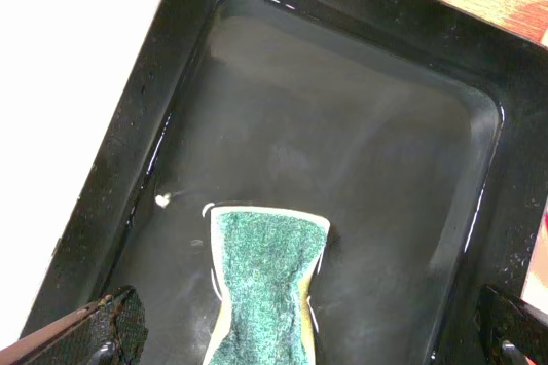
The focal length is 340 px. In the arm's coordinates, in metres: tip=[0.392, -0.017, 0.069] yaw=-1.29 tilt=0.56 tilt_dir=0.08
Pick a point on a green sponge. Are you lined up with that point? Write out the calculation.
Green sponge: pixel (266, 240)
Spot straight below the gripper: (293, 273)
Gap right in the image ≈ -0.011 m
Gap up in the image ≈ 0.015 m
Image right, in the arm's axes = (cos(yaw), sin(yaw)) = (cos(-1.29), sin(-1.29)) = (0.277, -0.961)
Image up, in the arm's axes = (-sin(yaw), cos(yaw)) = (0.961, 0.277)
Move = gap right × image right + gap up × image up = -0.011 × (0.277, -0.961) + 0.015 × (0.961, 0.277) = (0.011, 0.015) m
Goal = tip + move = (0.392, -0.017) + (0.011, 0.015) = (0.403, -0.002) m
Distance to move = √(0.011² + 0.015²) = 0.019 m
Lined up (within 0.02 m)? 0.019 < 0.02, so yes
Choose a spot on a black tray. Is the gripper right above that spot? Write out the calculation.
Black tray: pixel (369, 112)
Spot straight below the gripper: (293, 273)
Gap right in the image ≈ 0.043 m
Gap up in the image ≈ 0.082 m
Image right, in the arm's axes = (cos(yaw), sin(yaw)) = (cos(-1.29), sin(-1.29)) = (0.277, -0.961)
Image up, in the arm's axes = (-sin(yaw), cos(yaw)) = (0.961, 0.277)
Move = gap right × image right + gap up × image up = 0.043 × (0.277, -0.961) + 0.082 × (0.961, 0.277) = (0.091, -0.019) m
Goal = tip + move = (0.392, -0.017) + (0.091, -0.019) = (0.483, -0.036) m
Distance to move = √(0.091² + (-0.019)²) = 0.093 m
Lined up (within 0.02 m)? 0.093 ≥ 0.02, so no
